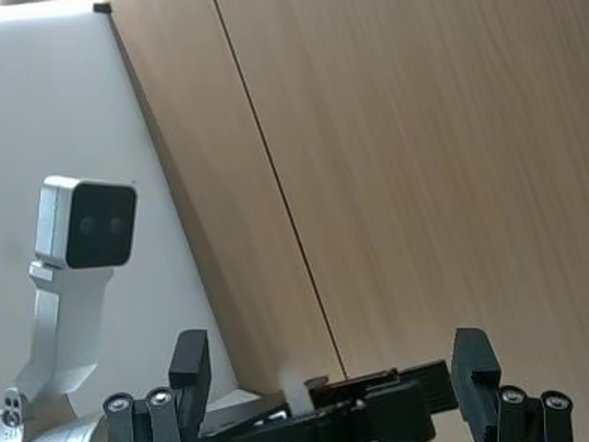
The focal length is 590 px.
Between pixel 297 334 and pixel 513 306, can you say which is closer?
pixel 513 306

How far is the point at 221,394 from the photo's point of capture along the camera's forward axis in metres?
0.923

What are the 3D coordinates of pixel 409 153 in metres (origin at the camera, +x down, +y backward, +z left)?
(-0.054, -0.472, -0.092)

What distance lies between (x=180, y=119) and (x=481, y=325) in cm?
52.5

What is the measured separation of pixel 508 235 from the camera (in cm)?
41.4

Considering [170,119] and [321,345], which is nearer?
[321,345]

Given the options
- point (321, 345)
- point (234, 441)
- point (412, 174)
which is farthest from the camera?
point (321, 345)

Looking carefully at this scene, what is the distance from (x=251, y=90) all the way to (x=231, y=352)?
18.11 inches

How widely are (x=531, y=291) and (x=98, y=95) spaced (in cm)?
70.7

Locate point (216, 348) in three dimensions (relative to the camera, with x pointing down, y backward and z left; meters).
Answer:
(0.203, -0.936, 0.124)

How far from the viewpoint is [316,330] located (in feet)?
2.268

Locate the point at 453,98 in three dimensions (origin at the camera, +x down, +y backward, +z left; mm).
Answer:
(-87, -417, -113)

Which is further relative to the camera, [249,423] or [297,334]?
[297,334]

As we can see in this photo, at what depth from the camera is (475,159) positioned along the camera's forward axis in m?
0.417

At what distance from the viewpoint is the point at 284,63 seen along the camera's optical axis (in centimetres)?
57.8

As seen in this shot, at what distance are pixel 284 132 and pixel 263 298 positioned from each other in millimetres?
260

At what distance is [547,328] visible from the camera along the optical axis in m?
0.410

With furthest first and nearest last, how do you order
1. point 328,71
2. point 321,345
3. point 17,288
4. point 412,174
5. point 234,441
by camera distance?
point 17,288
point 321,345
point 328,71
point 412,174
point 234,441

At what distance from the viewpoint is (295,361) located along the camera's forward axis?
2.497 feet

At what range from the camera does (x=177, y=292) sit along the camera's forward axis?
0.917 meters

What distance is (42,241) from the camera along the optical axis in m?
0.274

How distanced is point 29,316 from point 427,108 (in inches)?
24.39

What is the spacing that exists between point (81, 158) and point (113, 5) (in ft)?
0.805
